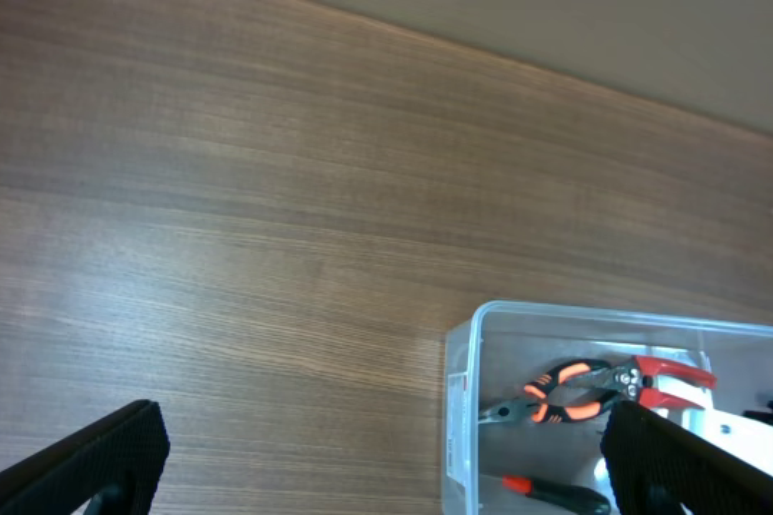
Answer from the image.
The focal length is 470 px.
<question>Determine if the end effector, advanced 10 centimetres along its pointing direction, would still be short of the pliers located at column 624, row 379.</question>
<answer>yes</answer>
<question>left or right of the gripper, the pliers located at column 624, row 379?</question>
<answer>Right, as far as I can tell.</answer>
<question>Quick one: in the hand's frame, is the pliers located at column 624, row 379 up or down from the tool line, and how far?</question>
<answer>Move 22.1 centimetres down.</answer>
